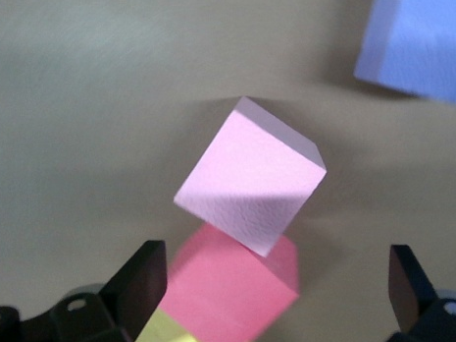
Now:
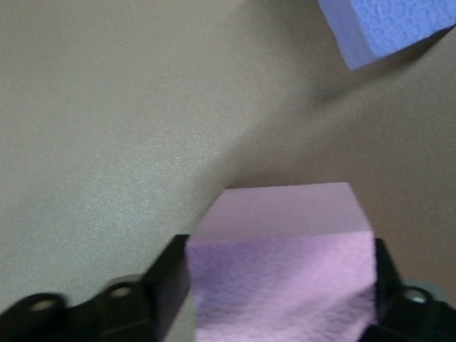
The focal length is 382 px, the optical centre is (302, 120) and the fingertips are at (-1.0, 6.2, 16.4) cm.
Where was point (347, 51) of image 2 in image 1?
[362, 66]
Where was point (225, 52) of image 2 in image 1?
[295, 10]
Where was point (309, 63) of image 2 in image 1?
[335, 54]
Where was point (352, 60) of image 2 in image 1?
[360, 72]
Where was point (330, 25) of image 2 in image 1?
[364, 44]
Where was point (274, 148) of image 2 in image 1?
[278, 85]
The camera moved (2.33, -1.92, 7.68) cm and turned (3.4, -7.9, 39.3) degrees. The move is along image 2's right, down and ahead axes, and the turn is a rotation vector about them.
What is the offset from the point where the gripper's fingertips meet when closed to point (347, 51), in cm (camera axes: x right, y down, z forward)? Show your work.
In image 1: (362, 66)
Lens distortion: small
Corrected for the turn = (362, 66) rotated by (-3.4, 7.9, -39.3) degrees = (371, 43)
Parallax in x = 371 − 347 = 24 px
Pixels from centre = 371 − 302 = 69 px
Depth = (focal length × move right − pixels from centre × move ahead) / parallax = (382 × 2.33 − 69 × 7.68) / 24 = (890.06 − 529.92) / 24 = 360.14 / 24 = 15.0 cm
Right of the camera = (x − centre x) × depth / focal length = (347 − 302) × 15.0 / 382 = 1.8 cm
Down from the camera = (y − centre y) × depth / focal length = (51 − 120) × 15.0 / 382 = -2.7 cm
From the fingertips = (right, down, depth) − fingertips = (1.8, -2.7, 15.0) − (-1.0, 6.2, 16.4) = (2.8, -8.9, -1.4) cm
Between the fingers? no
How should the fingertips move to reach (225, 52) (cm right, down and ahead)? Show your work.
In image 1: (295, 10)
Lens distortion: small
Corrected for the turn = (295, 10) rotated by (-3.4, 7.9, -39.3) degrees = (284, 44)
Parallax in x = 284 − 225 = 59 px
Pixels from centre = 284 − 302 = -18 px
Depth = (focal length × move right − pixels from centre × move ahead) / parallax = (382 × 2.33 − (-18) × 7.68) / 59 = (890.06 − (-138.24)) / 59 = 1028.3 / 59 = 17.4 cm
Right of the camera = (x − centre x) × depth / focal length = (225 − 302) × 17.4 / 382 = -3.5 cm
Down from the camera = (y − centre y) × depth / focal length = (52 − 120) × 17.4 / 382 = -3.1 cm
From the fingertips = (right, down, depth) − fingertips = (-3.5, -3.1, 17.4) − (-1.0, 6.2, 16.4) = (-2.5, -9.3, 1.0) cm
Between the fingers? no
